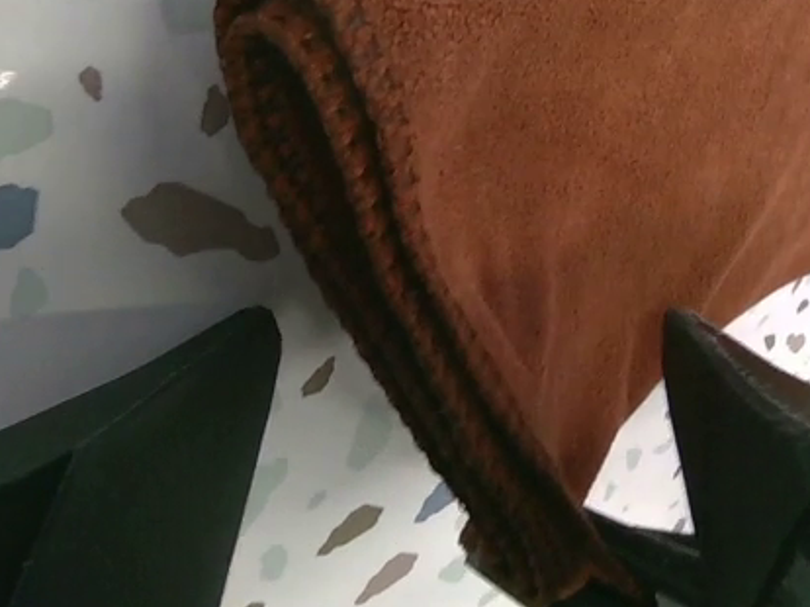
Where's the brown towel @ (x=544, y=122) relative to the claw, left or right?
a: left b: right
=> b
